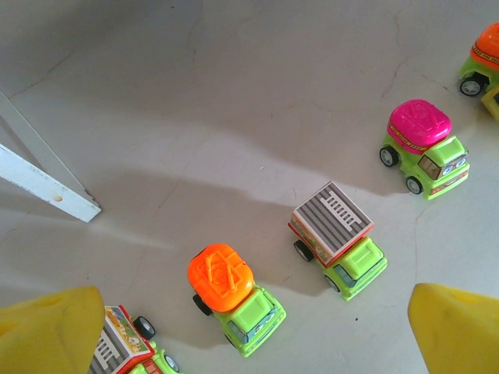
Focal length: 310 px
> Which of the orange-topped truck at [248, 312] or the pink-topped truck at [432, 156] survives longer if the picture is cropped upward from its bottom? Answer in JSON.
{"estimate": "the pink-topped truck"}
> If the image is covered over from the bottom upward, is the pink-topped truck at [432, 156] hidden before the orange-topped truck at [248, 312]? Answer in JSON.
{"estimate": "no"}
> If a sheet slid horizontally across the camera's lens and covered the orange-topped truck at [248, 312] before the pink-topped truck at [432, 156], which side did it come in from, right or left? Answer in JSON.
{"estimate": "left"}
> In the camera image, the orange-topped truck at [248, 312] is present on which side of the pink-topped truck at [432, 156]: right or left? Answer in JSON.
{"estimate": "left"}
